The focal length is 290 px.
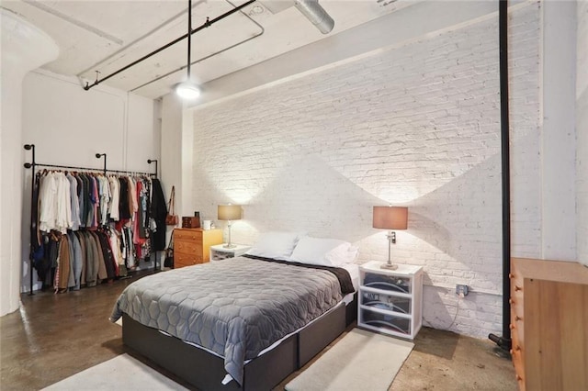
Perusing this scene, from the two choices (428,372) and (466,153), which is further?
(466,153)

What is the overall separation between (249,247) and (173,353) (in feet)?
7.72

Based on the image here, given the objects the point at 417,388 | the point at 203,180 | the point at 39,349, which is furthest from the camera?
the point at 203,180

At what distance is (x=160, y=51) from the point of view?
4.00m

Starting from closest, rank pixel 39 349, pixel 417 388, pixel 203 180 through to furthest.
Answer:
pixel 417 388 < pixel 39 349 < pixel 203 180

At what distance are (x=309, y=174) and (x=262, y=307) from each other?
89.1 inches

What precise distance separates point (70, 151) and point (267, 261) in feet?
12.9

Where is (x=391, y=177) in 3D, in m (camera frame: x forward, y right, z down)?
(3.33, 1.14, -0.21)

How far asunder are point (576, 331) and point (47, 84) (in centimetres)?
672

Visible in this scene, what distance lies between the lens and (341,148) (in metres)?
3.71

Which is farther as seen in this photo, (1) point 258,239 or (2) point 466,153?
(1) point 258,239

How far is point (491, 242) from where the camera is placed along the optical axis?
2783 millimetres

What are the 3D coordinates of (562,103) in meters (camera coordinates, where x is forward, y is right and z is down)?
(2.43, 2.27, -0.78)

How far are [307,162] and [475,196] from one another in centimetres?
204

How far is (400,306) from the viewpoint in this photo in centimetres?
294

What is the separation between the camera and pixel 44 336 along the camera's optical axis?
111 inches

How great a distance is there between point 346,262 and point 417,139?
1.60 m

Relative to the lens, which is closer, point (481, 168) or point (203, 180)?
point (481, 168)

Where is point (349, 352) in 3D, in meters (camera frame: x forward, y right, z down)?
(2.56, 0.49, 1.40)

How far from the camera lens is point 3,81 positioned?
11.0ft

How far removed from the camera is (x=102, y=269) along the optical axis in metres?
4.62

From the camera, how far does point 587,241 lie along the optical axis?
2146 millimetres

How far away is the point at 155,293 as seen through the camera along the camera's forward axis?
2393 mm
